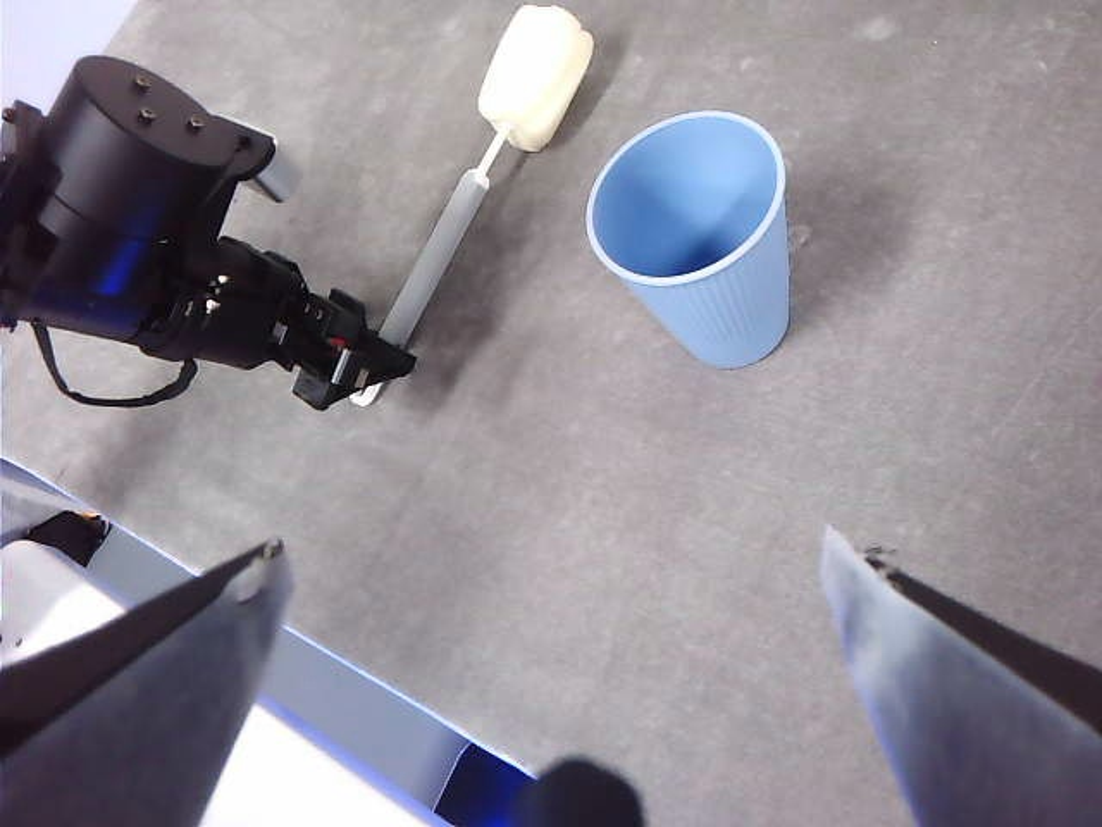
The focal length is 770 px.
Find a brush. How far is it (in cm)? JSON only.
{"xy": [439, 259], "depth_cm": 49.0}
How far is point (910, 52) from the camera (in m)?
0.428
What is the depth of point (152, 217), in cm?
30.6
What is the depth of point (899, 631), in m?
0.106
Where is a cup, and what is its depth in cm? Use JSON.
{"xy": [698, 242], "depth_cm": 39.3}
